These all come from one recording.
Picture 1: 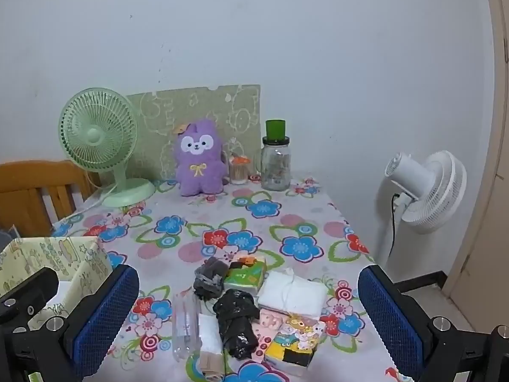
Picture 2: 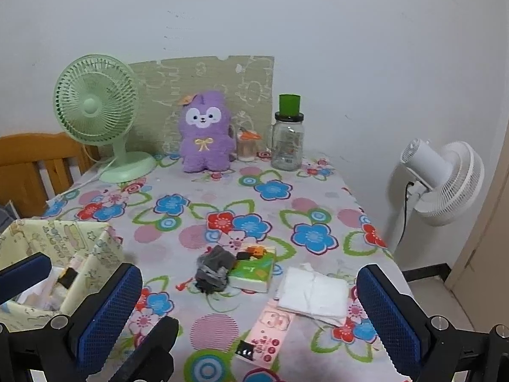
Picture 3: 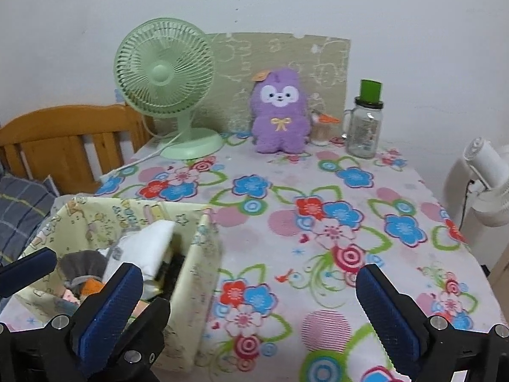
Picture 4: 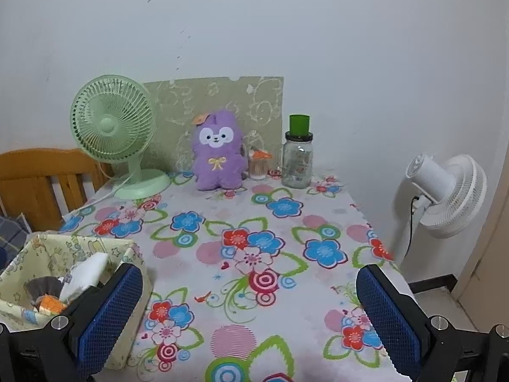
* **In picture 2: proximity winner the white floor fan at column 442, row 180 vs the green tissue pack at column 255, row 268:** The green tissue pack
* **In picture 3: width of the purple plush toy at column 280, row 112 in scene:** 14 cm
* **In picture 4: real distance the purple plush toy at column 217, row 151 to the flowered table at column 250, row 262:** 33 cm
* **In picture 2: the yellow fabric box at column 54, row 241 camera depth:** 30 cm
